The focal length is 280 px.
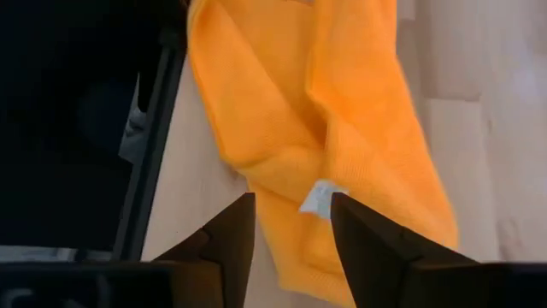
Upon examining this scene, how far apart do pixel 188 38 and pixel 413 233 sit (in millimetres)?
203

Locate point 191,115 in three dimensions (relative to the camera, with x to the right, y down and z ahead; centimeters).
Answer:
(-6.2, -3.1, 21.4)

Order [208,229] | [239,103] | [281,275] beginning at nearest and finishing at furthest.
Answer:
[208,229]
[281,275]
[239,103]

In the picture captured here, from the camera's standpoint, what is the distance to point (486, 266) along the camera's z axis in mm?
40

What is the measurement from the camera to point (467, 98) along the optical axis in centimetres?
22.1

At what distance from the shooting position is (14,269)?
3.5cm

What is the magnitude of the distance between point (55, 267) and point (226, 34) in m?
0.210

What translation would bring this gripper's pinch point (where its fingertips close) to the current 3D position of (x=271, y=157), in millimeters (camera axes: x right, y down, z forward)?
(-11, -17, 67)

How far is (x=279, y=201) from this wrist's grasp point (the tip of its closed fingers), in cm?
7.5

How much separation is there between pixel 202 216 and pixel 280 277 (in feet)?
0.217

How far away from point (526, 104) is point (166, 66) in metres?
0.292

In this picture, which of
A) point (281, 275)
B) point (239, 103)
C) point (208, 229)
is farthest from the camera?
point (239, 103)

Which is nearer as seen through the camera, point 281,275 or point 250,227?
point 250,227

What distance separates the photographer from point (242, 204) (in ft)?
0.302

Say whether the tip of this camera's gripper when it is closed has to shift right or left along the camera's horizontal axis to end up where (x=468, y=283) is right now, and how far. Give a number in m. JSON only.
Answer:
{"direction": "right", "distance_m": 0.020}

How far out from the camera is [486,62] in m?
0.231

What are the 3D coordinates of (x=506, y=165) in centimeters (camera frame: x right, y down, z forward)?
(17.5, 0.7, 20.5)

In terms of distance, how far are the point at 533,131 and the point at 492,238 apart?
3.70 inches

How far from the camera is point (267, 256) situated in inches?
7.28

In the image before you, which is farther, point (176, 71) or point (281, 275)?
point (176, 71)

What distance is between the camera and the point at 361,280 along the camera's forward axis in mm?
80

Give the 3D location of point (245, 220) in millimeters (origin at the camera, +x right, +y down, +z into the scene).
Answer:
(-8, 19, 82)

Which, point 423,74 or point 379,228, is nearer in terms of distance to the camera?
point 379,228

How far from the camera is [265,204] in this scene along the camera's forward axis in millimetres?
183

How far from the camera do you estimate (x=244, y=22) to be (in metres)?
0.228

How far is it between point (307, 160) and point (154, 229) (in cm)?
11.4

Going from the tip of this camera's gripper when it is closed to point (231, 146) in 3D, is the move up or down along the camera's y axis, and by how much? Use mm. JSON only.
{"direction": "up", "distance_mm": 25}
